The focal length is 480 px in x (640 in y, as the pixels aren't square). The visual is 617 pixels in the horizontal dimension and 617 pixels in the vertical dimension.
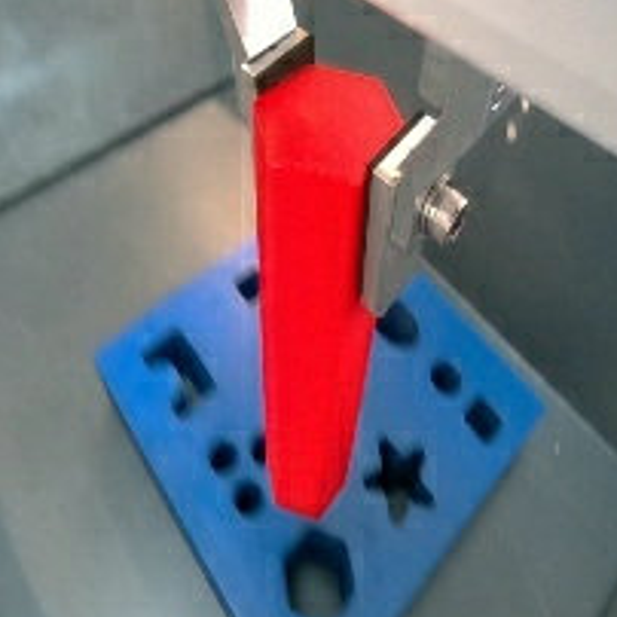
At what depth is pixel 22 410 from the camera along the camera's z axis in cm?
35.7

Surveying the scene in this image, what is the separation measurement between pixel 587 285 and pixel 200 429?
29.4 cm

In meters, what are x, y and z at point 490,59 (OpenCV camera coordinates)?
(0.030, -0.031, 0.079)

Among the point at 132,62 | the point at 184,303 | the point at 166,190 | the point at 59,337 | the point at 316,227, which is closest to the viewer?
the point at 316,227

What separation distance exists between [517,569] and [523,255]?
18.3 cm

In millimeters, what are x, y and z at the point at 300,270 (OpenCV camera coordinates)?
(-2, -7, 121)

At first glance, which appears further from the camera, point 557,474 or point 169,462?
point 557,474

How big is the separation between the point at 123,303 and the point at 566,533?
14.83 inches

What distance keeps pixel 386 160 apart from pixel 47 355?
362 mm

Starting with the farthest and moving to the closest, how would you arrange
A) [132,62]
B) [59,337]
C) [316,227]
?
1. [132,62]
2. [59,337]
3. [316,227]

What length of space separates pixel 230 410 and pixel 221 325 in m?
0.054

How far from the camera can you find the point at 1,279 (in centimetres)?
41.6

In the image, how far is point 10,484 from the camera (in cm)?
33.0

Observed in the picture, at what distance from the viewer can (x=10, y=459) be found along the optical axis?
33.8 cm

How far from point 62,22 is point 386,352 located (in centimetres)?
40.7

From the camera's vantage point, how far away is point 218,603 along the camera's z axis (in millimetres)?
302

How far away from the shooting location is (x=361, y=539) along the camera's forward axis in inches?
11.01

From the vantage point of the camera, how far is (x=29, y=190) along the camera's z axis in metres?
0.469

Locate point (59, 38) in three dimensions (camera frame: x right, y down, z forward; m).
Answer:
(-0.249, -0.202, 0.478)

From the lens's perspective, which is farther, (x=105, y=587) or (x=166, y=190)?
(x=166, y=190)

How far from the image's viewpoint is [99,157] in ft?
1.643

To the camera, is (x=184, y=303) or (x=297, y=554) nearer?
(x=297, y=554)

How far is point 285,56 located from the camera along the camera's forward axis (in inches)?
4.86
